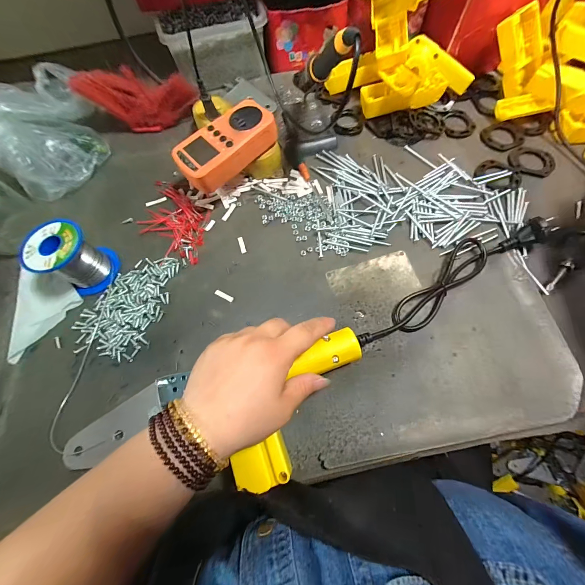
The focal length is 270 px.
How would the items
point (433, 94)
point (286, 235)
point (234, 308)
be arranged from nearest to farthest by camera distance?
1. point (234, 308)
2. point (286, 235)
3. point (433, 94)

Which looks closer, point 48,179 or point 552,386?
point 552,386

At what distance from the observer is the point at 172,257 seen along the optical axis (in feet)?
1.131

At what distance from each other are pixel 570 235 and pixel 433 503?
337mm

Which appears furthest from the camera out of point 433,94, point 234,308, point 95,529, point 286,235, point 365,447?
point 433,94

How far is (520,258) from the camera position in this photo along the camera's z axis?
32.7cm

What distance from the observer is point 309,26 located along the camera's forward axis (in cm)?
43.4

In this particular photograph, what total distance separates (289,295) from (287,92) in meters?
0.371

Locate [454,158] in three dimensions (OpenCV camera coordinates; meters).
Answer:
(0.230, -0.191, 0.388)

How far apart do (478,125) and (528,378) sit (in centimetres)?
37.2

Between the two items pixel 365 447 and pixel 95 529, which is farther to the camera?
pixel 365 447

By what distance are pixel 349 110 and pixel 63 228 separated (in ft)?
1.415

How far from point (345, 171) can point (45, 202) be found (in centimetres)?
43.4

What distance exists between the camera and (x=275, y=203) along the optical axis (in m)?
0.370

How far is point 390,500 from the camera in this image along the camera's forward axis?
0.190 metres

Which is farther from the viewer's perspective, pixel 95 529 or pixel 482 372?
pixel 482 372

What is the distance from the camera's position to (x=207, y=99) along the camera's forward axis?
1.245 ft

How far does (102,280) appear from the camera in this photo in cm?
33.1

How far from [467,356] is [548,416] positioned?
0.083 m

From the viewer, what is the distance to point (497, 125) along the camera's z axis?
1.361 feet

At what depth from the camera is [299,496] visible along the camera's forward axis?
206 mm

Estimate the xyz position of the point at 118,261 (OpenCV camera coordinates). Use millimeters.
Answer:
(-223, -40, 351)

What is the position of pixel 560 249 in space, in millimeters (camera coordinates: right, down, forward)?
(315, -50, 321)
